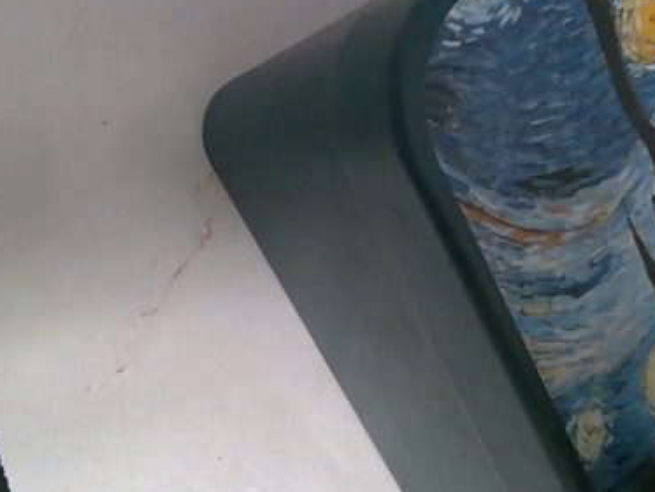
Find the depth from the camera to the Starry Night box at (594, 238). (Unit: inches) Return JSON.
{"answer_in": 3.3}

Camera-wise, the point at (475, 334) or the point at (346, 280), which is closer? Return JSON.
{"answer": "point at (475, 334)"}

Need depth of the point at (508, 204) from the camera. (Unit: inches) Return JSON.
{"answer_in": 3.0}

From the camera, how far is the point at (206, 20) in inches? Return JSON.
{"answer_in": 5.3}

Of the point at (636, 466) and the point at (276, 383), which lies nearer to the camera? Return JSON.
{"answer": "point at (636, 466)"}

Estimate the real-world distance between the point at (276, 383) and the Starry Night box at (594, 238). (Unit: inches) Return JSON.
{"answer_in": 3.3}

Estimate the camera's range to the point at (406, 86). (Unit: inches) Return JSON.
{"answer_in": 2.8}

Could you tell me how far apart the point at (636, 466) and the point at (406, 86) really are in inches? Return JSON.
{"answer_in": 2.3}

